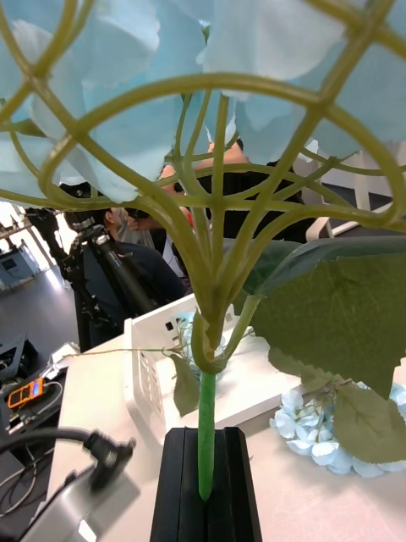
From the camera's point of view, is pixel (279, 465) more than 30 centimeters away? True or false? true
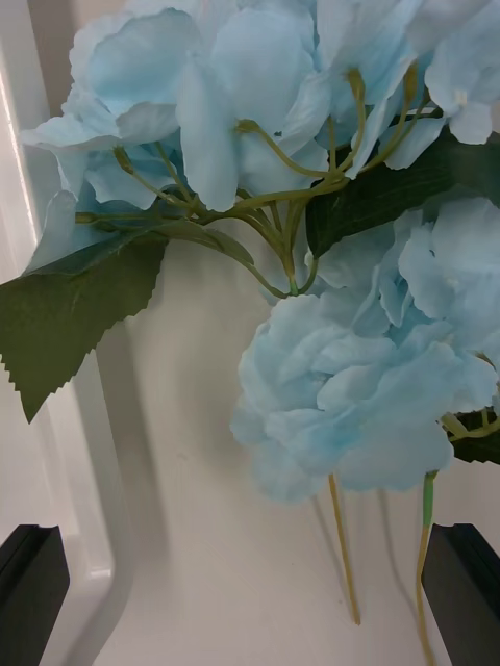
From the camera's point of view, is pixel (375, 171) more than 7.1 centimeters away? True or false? true
